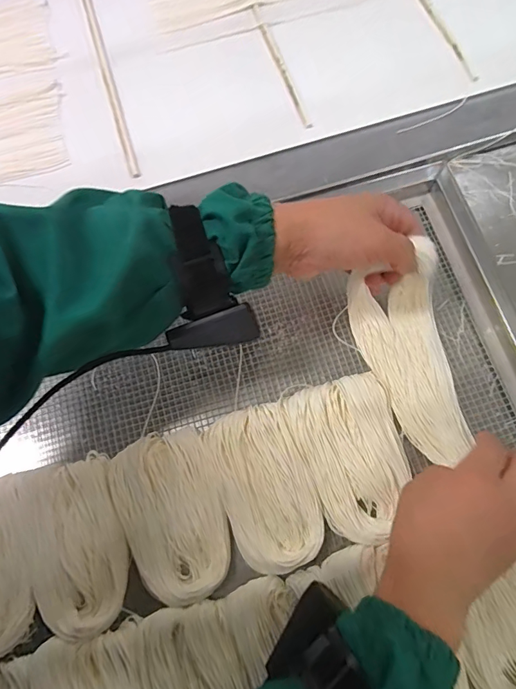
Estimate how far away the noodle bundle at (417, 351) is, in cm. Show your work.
Endpoints: (411, 236), (458, 464)
Actual size ≈ 21.0 cm
Apparent size = √((458 − 411)² + (464 − 236)²) = 233 px
Focal length ≈ 440 px
Distance = focal length × actual size / apparent size = 440 × 21.0 / 233 = 39.7 cm
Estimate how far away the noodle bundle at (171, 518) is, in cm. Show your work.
Endpoints: (150, 437), (199, 602)
Actual size ≈ 15.6 cm
Apparent size = √((199 − 150)² + (602 − 437)²) = 172 px
Distance = focal length × actual size / apparent size = 440 × 15.6 / 172 = 39.9 cm
